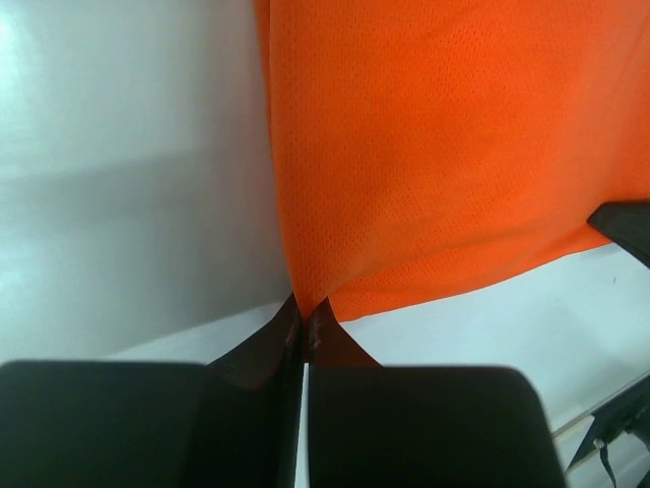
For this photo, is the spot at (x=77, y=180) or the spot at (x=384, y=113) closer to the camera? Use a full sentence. Of the spot at (x=77, y=180) and the spot at (x=384, y=113), nearest the camera position is the spot at (x=77, y=180).
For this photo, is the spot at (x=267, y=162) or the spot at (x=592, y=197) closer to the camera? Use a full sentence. Of the spot at (x=267, y=162) and the spot at (x=592, y=197), nearest the camera position is the spot at (x=267, y=162).
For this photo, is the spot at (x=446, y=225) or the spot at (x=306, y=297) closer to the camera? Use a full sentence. Of the spot at (x=446, y=225) and the spot at (x=306, y=297), nearest the camera position is the spot at (x=306, y=297).
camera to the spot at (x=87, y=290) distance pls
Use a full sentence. From where the picture was taken, the spot at (x=87, y=290) is about 11.7 cm away.
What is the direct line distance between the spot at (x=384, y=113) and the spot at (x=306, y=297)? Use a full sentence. Measured in 3D, the distance from the spot at (x=384, y=113) to the spot at (x=306, y=297) is 6.5 cm.
